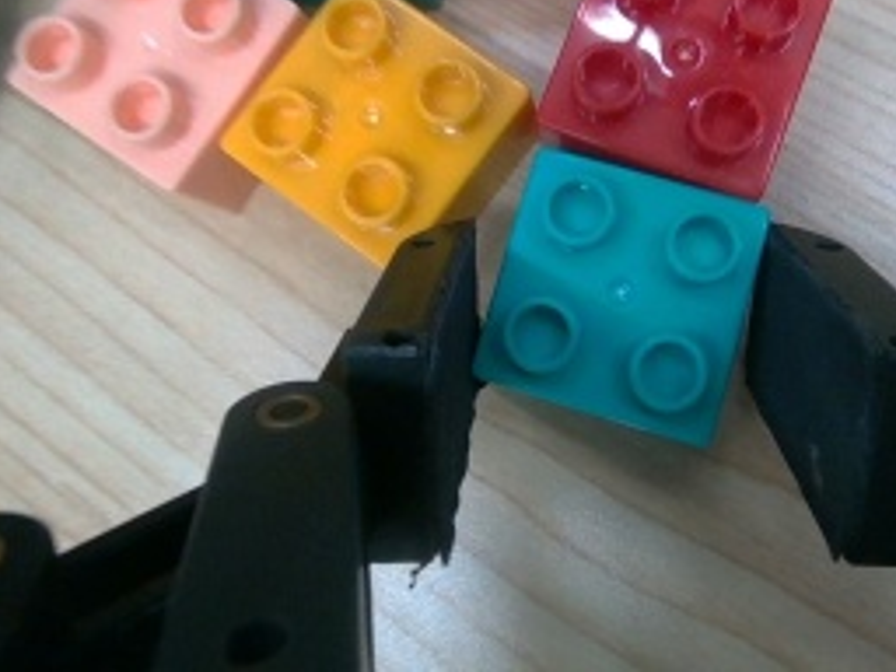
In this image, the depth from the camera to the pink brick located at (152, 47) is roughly 4.2 inches.
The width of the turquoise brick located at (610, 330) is 1.1 inches.
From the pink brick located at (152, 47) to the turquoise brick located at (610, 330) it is 3.0 inches.
